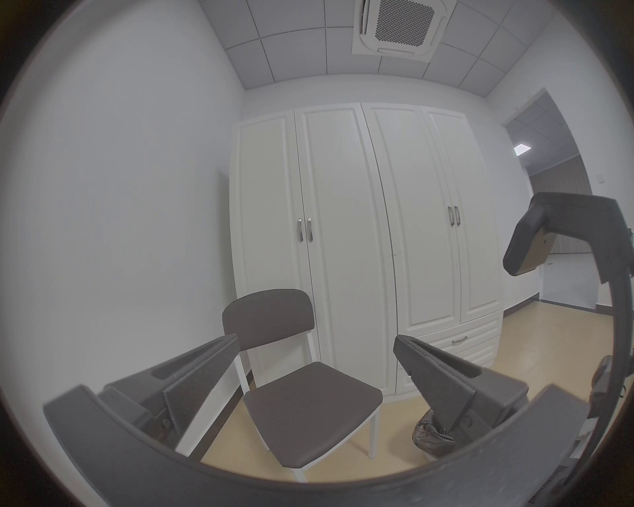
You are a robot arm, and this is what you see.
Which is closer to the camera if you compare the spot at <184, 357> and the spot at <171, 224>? The spot at <184, 357>
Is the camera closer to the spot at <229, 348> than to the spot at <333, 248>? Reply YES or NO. YES
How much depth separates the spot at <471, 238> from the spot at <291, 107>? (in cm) 64.5 cm
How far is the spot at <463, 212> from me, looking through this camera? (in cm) 75.1 cm
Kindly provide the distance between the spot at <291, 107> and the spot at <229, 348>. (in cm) 202.6 cm
